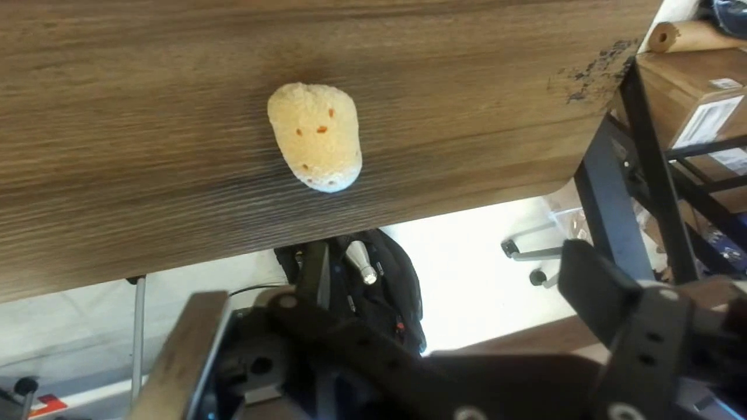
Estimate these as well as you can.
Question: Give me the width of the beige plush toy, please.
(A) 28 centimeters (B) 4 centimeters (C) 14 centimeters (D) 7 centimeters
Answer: (B)

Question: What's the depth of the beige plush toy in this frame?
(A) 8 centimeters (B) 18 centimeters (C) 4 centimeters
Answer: (B)

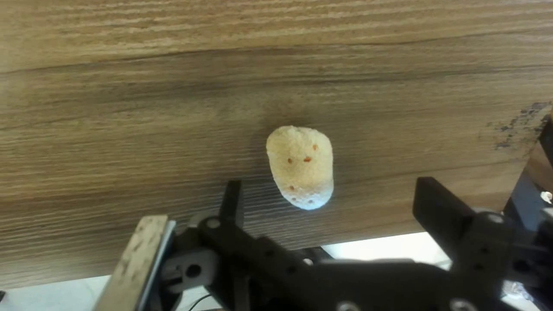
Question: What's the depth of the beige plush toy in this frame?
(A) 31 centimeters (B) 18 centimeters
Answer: (B)

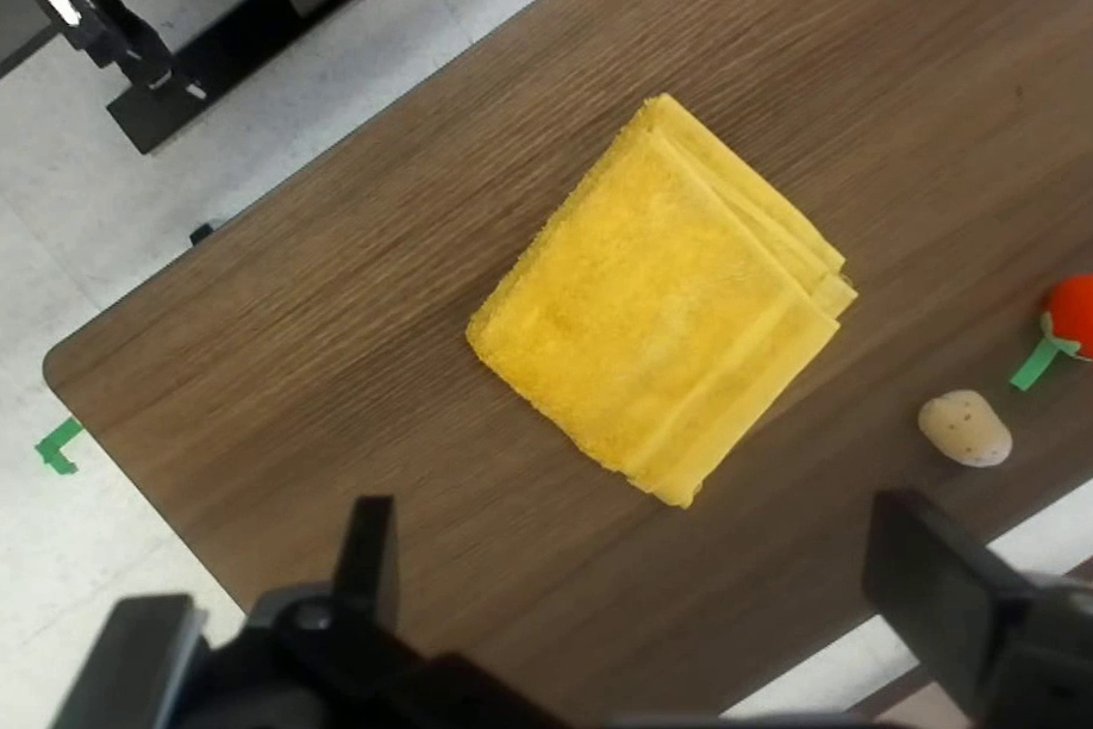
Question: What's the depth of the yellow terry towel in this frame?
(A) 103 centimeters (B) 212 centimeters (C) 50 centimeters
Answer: (C)

